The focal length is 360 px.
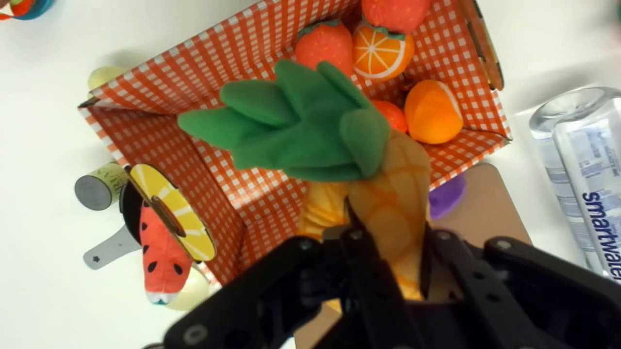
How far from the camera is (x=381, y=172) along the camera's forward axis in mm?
148

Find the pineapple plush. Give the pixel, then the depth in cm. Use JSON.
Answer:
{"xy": [359, 159], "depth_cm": 14.5}

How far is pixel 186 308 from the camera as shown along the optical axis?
0.478 meters

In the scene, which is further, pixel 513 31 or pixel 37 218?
pixel 37 218

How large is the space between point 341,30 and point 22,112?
409 mm

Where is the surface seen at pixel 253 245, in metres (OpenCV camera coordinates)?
(-0.053, 0.064, 0.322)

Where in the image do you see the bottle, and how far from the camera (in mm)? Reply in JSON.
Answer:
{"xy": [582, 179], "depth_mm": 316}

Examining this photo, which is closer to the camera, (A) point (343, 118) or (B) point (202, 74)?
(A) point (343, 118)

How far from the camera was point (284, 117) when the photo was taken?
15.0cm

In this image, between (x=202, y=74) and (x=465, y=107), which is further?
(x=465, y=107)

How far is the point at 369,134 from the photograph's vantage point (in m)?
0.148

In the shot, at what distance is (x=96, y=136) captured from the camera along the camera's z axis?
0.437 metres

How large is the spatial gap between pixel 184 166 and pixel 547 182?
370mm

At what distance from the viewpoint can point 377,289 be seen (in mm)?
92

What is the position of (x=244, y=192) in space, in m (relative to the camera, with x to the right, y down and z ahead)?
(-0.067, 0.017, 0.352)

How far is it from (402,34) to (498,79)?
7.6 cm

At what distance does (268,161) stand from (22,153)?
47.4cm

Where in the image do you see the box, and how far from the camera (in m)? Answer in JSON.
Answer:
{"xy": [213, 63], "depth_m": 0.272}

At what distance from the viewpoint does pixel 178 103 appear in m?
0.307

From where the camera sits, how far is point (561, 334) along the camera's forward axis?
102mm
